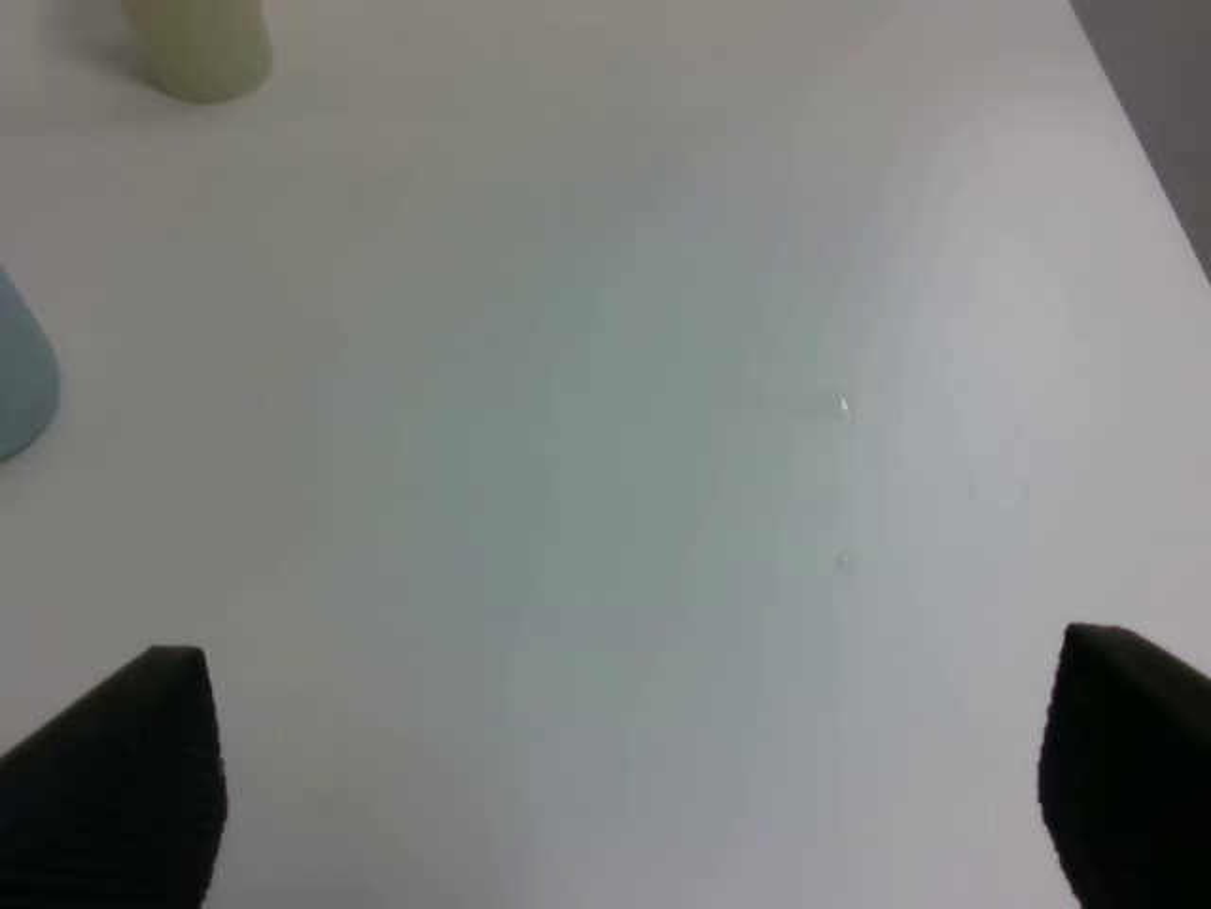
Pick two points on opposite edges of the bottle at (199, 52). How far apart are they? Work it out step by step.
Real span ~ 5.3 cm
Endpoints: (148, 52), (269, 52)
Span in pixels = 269 - 148 = 121 px
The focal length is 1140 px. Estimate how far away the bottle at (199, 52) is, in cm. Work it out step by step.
Distance from the camera = focal length * real span / span in pixels = 1140 * 5.3 / 121 = 49.9 cm
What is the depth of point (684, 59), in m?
0.560
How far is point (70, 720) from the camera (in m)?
0.099
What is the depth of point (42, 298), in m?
0.470
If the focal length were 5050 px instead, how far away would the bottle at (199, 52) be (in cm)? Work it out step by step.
Distance from the camera = focal length * real span / span in pixels = 5050 * 5.3 / 121 = 221.2 cm
